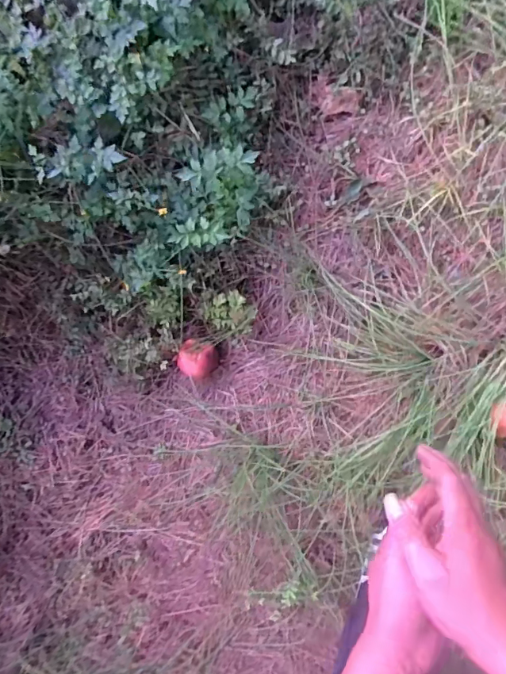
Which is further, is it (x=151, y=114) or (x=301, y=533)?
(x=301, y=533)

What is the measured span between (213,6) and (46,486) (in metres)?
1.08

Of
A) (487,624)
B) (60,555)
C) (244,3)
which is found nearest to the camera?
(487,624)

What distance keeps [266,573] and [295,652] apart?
0.21 m

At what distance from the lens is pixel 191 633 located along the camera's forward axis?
3.658 ft

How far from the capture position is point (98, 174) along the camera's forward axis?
68.4cm

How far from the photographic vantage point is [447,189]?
82.4 centimetres

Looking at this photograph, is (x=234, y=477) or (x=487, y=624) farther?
(x=234, y=477)

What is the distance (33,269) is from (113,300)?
0.590 feet

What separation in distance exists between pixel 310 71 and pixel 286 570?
98.1 centimetres

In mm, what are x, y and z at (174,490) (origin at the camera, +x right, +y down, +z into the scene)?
(-179, 349, 1085)

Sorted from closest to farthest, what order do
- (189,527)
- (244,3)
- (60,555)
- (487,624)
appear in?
(487,624) → (244,3) → (189,527) → (60,555)

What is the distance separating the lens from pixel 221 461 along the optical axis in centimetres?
105.1

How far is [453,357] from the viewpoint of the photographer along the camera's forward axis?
0.83 m

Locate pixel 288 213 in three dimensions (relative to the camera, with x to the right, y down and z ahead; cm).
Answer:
(6.8, -23.9, 92.5)

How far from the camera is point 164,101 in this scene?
2.598ft

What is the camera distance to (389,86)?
0.84m

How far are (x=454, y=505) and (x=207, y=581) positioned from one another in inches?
33.72

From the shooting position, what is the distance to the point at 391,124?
0.87 m

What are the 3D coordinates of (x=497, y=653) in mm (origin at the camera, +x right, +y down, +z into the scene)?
(182, 235, 354)

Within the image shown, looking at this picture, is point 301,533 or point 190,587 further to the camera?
point 190,587

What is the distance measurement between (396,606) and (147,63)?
0.76 meters

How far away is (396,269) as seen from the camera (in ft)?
2.99
